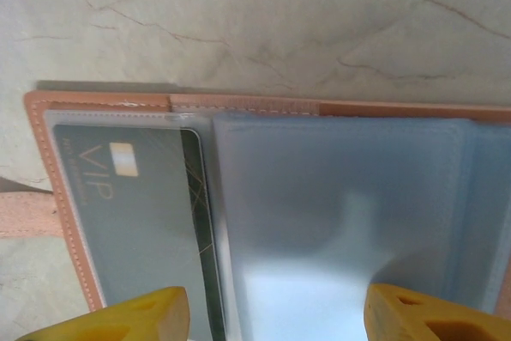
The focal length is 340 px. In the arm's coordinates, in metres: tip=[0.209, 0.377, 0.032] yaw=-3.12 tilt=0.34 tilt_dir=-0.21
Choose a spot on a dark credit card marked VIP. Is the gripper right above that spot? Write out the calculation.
Dark credit card marked VIP: at (129, 220)
Spot straight below the gripper: (284, 285)
Error right in the image ~ -0.057 m
Error up in the image ~ 0.011 m
Image right, in the arm's axes = (cos(yaw), sin(yaw)) = (cos(-3.12), sin(-3.12)) = (-1.000, -0.022)
Image up, in the arm's axes = (-sin(yaw), cos(yaw)) = (0.022, -1.000)
Move = error right * image right + error up * image up = -0.057 * (-1.000, -0.022) + 0.011 * (0.022, -1.000) = (0.057, -0.010) m
New position = tip + move = (0.209, 0.377) + (0.057, -0.010) = (0.266, 0.367) m
Distance to move = sqrt(0.057**2 + (-0.010)**2) = 0.058 m
Lined up (within 0.02 m)? 0.058 >= 0.02, so no
